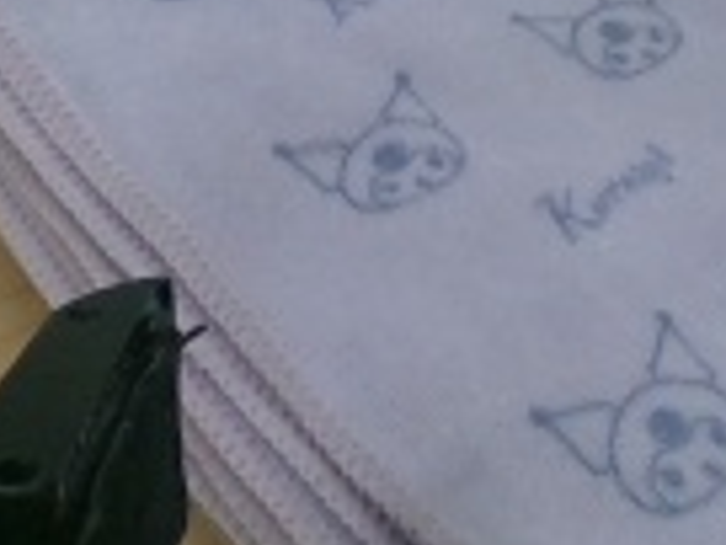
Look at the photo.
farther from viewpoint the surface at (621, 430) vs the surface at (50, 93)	The surface at (50, 93).
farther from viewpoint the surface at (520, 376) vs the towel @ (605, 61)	The towel @ (605, 61).
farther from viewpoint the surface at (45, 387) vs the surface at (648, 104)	The surface at (648, 104).
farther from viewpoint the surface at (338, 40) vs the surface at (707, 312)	The surface at (338, 40).
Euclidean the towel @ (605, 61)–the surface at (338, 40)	2 inches.
